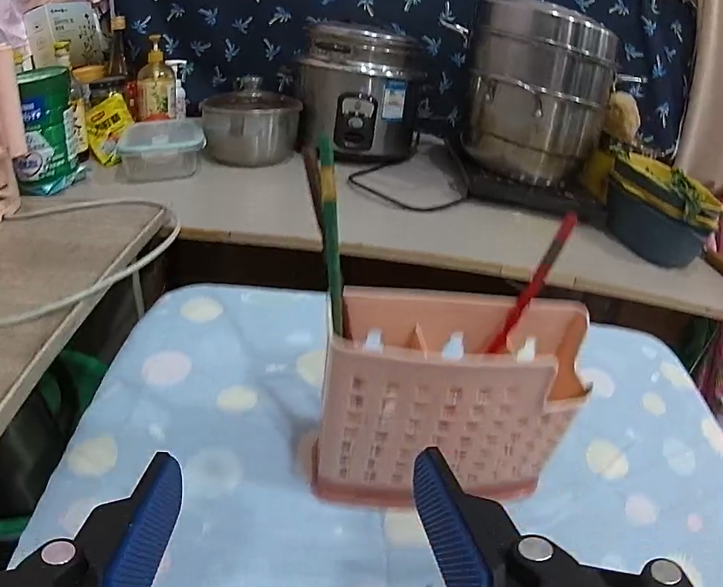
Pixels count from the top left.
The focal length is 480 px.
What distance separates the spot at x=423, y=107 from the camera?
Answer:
Approximately 110.7 centimetres
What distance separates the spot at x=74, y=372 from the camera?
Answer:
Approximately 59.1 centimetres
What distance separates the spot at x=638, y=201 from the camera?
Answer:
Approximately 70.3 centimetres
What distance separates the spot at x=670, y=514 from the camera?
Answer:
Approximately 33.0 centimetres
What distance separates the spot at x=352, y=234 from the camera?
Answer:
Approximately 62.6 centimetres
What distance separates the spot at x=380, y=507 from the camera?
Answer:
Approximately 32.4 centimetres
